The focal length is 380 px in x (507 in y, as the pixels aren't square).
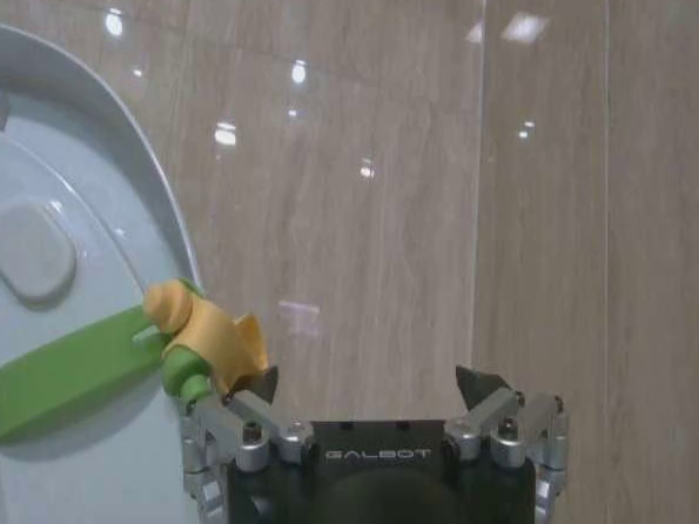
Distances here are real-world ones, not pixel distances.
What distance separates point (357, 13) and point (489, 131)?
0.840 ft

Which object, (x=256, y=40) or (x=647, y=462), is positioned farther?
(x=256, y=40)

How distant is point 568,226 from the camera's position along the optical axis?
47.3 centimetres

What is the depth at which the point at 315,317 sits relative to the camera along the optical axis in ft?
1.810

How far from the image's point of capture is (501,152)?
0.615 metres

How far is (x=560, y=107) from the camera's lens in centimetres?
50.6

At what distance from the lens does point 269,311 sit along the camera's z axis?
54.9cm

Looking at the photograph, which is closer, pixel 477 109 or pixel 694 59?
pixel 694 59

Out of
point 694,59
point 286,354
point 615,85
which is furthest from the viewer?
point 286,354

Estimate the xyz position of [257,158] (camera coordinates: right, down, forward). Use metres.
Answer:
(-0.135, -0.115, 0.566)

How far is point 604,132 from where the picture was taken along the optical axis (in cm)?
43.0

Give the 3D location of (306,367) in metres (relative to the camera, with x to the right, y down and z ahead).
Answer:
(-0.062, 0.113, 0.546)

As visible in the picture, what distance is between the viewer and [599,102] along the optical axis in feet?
1.449

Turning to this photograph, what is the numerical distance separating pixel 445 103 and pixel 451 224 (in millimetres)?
150

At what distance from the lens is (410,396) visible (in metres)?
0.554

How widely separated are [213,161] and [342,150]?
0.625 feet

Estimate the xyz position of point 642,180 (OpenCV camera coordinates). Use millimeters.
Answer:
(292, -61, 377)

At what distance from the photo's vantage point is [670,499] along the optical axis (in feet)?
1.055

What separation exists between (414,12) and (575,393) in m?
0.489

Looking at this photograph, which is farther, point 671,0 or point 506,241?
point 506,241

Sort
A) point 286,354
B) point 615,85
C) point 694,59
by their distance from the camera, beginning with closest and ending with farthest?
point 694,59 → point 615,85 → point 286,354

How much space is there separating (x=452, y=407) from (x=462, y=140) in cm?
31.2

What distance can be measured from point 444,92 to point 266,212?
320mm
